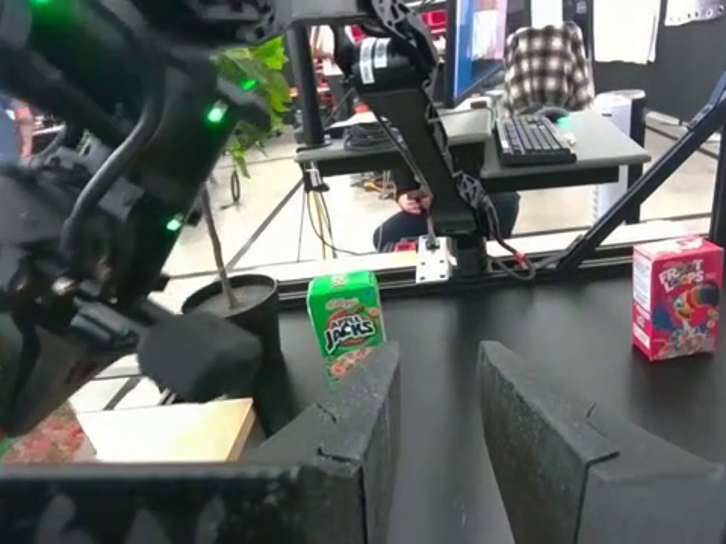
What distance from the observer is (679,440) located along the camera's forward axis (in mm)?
409

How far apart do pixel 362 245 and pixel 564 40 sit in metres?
1.834

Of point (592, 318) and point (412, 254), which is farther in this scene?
point (412, 254)

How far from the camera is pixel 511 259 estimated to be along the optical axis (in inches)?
29.40

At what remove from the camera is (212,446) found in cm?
30.4

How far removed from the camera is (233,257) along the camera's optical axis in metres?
3.389

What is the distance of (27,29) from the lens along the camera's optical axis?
0.178 m

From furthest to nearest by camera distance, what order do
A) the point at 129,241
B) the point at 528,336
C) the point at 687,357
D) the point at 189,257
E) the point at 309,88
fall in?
1. the point at 189,257
2. the point at 309,88
3. the point at 528,336
4. the point at 687,357
5. the point at 129,241

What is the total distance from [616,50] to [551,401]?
5894mm

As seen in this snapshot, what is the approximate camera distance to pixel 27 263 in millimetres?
187

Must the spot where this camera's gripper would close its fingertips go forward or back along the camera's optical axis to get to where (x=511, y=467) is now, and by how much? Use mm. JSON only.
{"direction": "back", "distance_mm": 26}

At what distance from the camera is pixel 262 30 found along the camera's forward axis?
0.854 feet

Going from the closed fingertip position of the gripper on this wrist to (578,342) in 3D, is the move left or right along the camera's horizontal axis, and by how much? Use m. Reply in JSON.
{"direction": "right", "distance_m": 0.236}

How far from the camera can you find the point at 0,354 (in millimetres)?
251

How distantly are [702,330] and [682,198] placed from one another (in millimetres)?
3099

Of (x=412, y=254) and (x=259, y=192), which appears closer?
(x=412, y=254)

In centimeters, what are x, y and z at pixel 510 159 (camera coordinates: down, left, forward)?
(-25.0, -32.7, 106.7)

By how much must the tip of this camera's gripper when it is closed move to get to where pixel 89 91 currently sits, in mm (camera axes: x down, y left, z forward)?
(-94, 128, 97)

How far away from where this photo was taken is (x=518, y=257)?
0.728 m

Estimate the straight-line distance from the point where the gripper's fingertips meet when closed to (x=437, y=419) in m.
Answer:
0.408

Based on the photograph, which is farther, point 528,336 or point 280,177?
point 280,177

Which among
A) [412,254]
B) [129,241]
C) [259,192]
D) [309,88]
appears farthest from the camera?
[259,192]

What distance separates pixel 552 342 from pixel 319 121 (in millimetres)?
841

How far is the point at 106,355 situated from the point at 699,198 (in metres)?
3.581

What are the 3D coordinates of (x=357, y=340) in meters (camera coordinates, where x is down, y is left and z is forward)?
(0.077, 0.005, 0.552)

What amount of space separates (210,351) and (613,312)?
535 millimetres

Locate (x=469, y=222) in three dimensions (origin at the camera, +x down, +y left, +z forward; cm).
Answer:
(-6.7, -14.6, 66.2)
